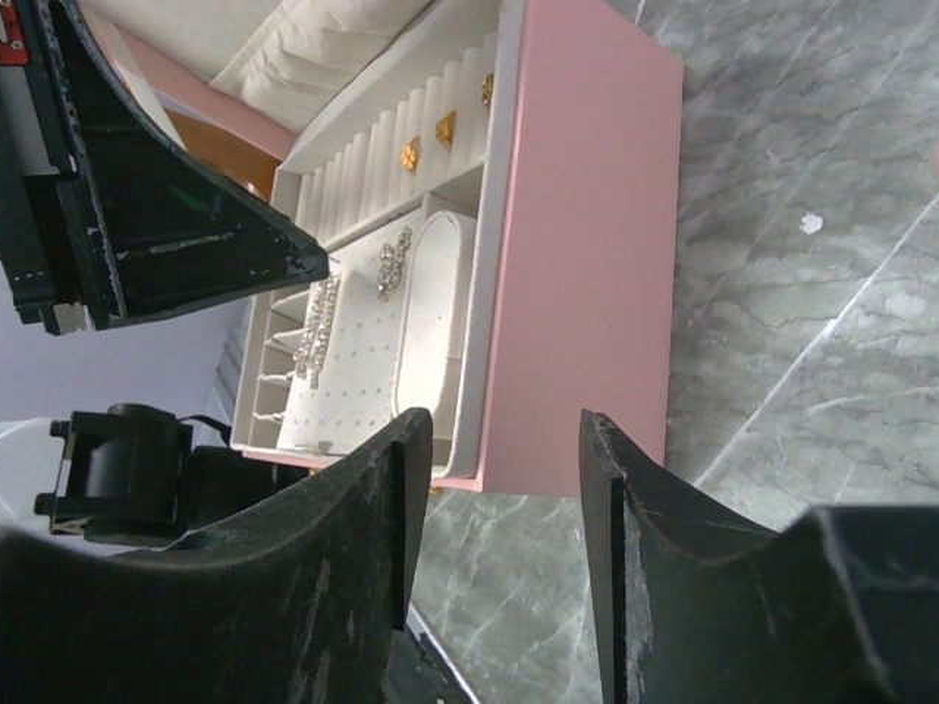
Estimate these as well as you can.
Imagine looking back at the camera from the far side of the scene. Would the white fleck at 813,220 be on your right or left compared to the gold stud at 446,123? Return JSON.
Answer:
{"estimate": "left"}
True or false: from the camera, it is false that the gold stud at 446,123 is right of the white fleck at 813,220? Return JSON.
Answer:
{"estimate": "true"}
